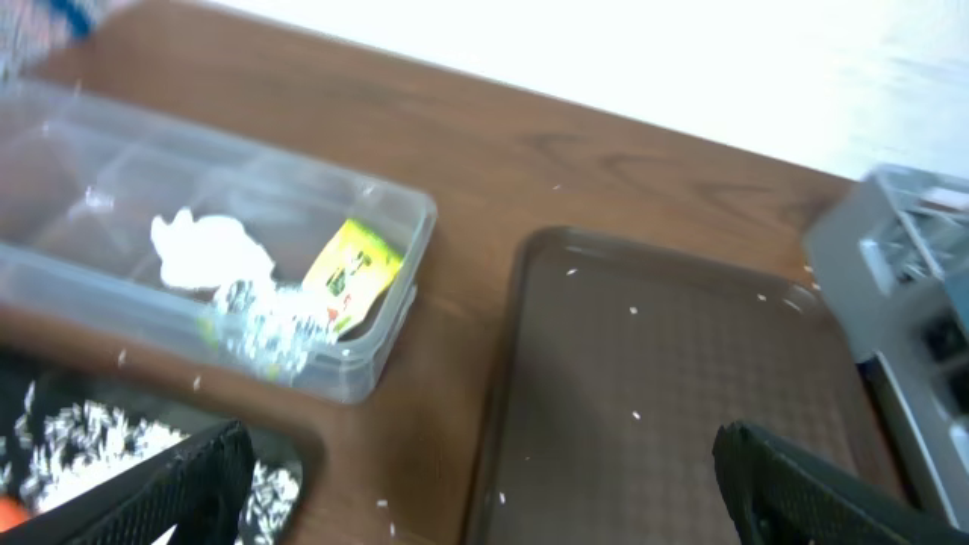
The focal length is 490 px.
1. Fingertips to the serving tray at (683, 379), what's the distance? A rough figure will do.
338 millimeters
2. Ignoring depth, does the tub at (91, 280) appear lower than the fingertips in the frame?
no
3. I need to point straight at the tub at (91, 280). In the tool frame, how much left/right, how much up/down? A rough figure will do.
left 223 millimeters, then down 52 millimeters
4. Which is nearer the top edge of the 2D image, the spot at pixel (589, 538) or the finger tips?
the finger tips
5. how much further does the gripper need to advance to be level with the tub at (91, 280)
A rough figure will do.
173 millimeters
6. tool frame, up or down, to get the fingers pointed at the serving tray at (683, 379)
down
